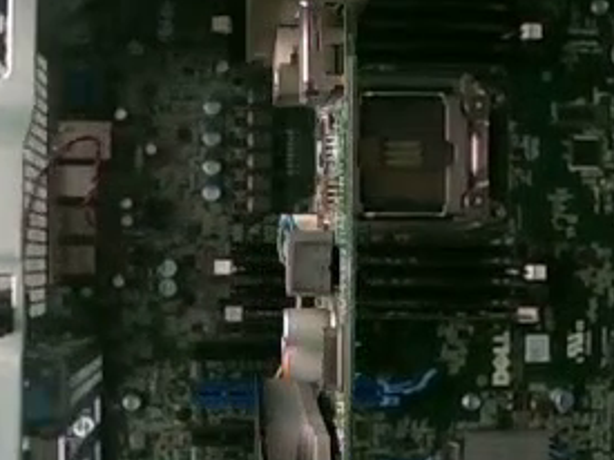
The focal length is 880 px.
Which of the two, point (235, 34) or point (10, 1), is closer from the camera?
point (10, 1)

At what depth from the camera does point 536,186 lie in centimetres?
43.8

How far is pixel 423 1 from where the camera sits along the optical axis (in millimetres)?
434

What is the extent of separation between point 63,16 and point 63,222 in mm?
93

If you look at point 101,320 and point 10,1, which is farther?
point 101,320

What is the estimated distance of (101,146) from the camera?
39.3cm

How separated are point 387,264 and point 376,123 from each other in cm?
6.8

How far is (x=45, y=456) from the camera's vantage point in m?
0.31

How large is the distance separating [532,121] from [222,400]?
0.20 m

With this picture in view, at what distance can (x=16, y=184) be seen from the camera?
270 mm

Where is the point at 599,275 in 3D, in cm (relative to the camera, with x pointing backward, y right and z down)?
(-43.9, 14.3, 2.3)

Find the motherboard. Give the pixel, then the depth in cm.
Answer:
(577,271), 43.8 cm

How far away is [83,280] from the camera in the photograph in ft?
1.34

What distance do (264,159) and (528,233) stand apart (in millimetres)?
134

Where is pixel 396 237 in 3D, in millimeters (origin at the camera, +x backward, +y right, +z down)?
(-429, 43, 4)

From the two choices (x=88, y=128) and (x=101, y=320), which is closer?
(x=88, y=128)

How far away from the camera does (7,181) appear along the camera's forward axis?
270mm

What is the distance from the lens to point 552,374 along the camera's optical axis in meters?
0.44
